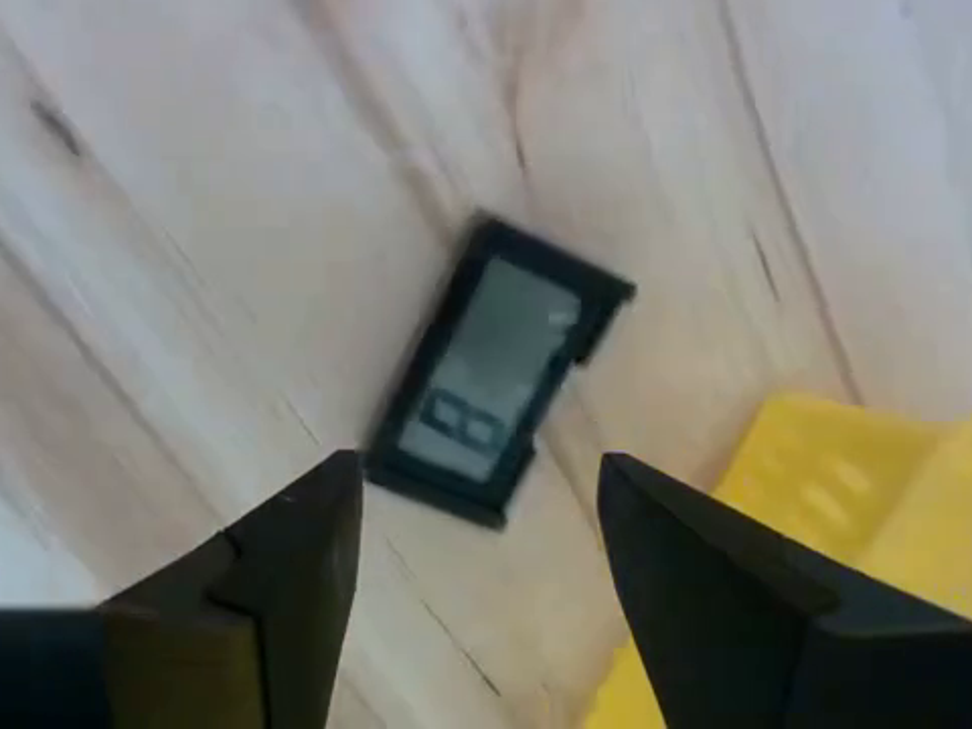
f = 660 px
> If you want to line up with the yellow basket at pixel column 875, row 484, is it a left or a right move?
Right
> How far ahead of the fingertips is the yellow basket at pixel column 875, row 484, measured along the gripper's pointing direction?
10 millimetres
